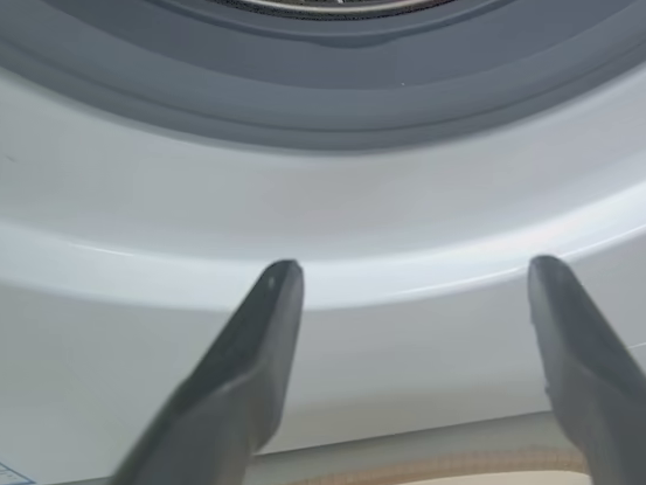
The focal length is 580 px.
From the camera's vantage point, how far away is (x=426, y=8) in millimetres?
266

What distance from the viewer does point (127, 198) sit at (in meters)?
0.254

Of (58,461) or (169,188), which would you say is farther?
(58,461)

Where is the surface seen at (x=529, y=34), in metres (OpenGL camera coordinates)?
(0.081, 0.082, -0.217)

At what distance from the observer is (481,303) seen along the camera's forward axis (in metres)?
0.300

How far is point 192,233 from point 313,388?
0.145m

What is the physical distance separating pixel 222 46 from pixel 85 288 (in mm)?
119

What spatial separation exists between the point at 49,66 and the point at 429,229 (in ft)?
0.547

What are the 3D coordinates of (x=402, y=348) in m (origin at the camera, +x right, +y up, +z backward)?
(0.046, -0.062, -0.334)

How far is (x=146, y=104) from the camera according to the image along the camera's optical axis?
0.218 meters

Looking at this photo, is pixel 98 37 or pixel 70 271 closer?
pixel 98 37

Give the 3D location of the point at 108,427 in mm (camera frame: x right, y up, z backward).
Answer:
(-131, -115, -386)

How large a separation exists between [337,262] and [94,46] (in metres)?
0.140

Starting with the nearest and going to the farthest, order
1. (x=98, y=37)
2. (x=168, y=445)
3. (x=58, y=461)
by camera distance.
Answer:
(x=168, y=445)
(x=98, y=37)
(x=58, y=461)

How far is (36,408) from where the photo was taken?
35.7 cm

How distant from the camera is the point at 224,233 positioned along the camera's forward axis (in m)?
0.273

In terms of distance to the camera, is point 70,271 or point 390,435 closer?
point 70,271

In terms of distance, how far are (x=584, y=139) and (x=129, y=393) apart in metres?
0.281

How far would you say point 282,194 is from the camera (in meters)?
0.258

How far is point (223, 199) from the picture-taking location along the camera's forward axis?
0.849 ft

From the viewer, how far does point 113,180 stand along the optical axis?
0.247 metres

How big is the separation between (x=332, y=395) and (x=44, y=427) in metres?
0.171

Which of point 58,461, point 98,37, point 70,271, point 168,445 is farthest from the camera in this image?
point 58,461
